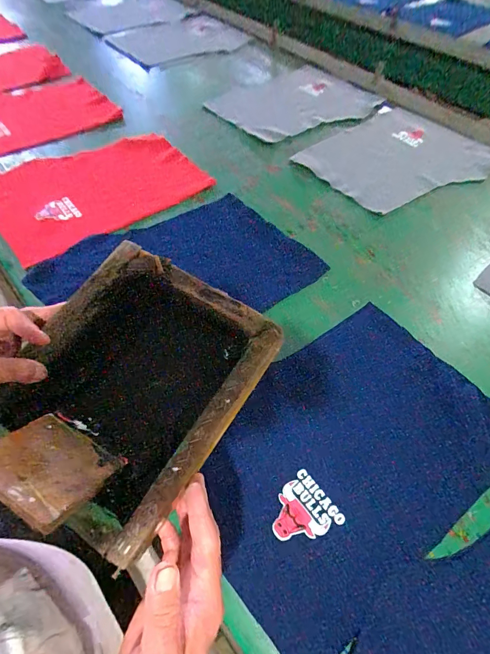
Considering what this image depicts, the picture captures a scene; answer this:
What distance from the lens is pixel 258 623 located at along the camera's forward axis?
15.68 inches

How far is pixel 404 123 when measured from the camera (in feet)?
3.418

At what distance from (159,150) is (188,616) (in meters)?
0.887

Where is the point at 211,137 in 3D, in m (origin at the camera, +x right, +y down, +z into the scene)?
(-0.101, -0.557, 1.093)

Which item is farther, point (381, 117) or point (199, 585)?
point (381, 117)

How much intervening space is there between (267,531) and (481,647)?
0.265m

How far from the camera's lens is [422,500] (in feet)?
1.590

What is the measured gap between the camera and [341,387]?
0.563m

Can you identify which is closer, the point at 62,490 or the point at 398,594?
the point at 62,490

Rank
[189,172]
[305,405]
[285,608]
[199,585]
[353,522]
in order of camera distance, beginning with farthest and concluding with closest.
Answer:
[189,172] > [305,405] > [353,522] > [285,608] > [199,585]

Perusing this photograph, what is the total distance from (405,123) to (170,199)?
69.5 cm

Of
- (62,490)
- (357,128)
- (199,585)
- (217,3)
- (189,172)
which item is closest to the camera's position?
(199,585)

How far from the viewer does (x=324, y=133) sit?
1.010 metres

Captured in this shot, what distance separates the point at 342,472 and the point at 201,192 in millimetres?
686

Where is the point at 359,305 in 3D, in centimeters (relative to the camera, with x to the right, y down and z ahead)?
(21.1, -3.8, 66.9)

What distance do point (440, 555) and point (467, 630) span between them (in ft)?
0.247

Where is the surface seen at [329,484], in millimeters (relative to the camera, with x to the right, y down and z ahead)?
(116, 219, 486)

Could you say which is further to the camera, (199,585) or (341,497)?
(341,497)

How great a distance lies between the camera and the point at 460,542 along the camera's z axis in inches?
17.84

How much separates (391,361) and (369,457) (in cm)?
16.8

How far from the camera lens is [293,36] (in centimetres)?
138.3

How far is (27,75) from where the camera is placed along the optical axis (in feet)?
3.363

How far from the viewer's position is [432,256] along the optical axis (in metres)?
0.731
